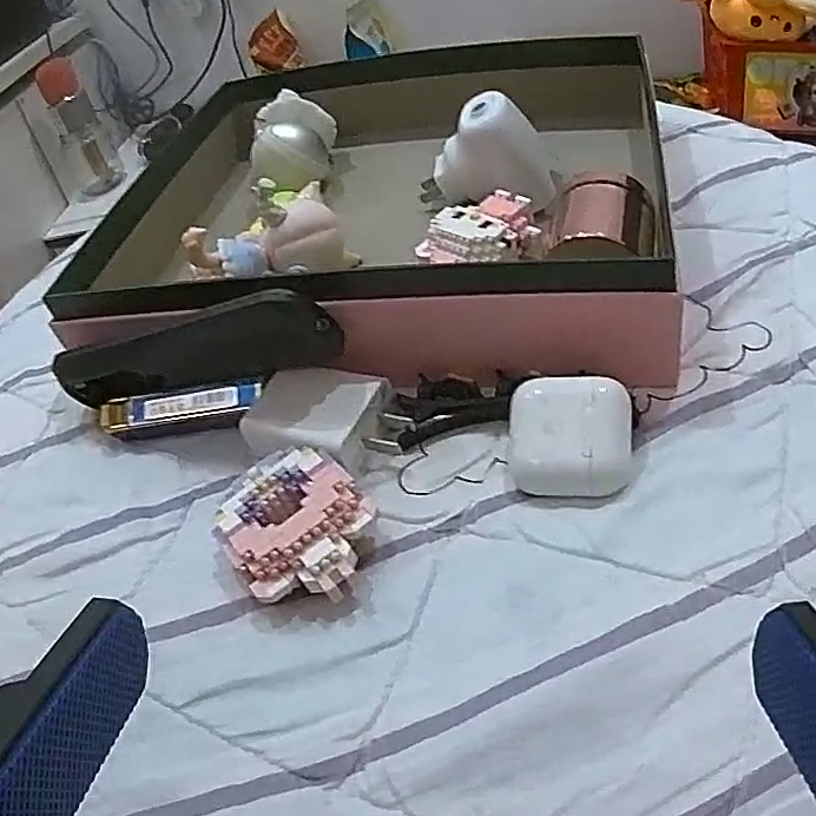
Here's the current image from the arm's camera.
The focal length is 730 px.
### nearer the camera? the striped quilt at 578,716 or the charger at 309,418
The striped quilt

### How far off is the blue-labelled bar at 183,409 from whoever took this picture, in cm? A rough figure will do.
Approx. 29 cm

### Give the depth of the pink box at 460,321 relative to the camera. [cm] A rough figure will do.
Approx. 27 cm

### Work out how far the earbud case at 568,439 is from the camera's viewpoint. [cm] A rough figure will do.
Approx. 24 cm

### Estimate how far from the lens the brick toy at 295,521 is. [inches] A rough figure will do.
Approx. 9 in

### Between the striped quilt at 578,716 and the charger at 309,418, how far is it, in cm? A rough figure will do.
Approx. 15 cm

